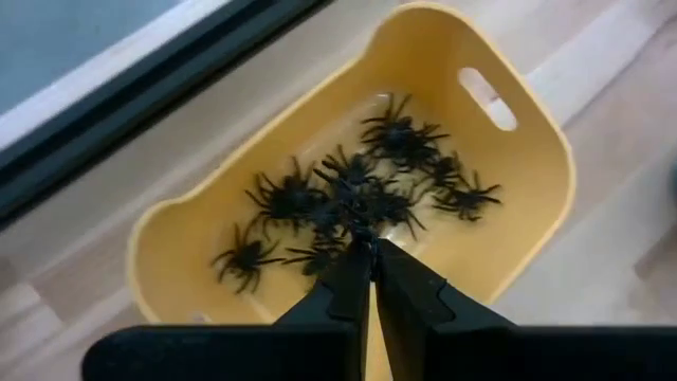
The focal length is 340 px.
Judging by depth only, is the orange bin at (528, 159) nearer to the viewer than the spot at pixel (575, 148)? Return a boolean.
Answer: True
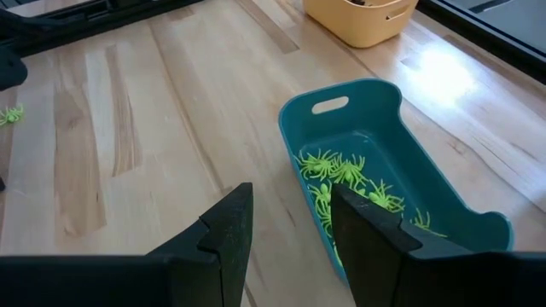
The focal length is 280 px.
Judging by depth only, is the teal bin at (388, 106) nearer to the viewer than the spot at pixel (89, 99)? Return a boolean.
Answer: True
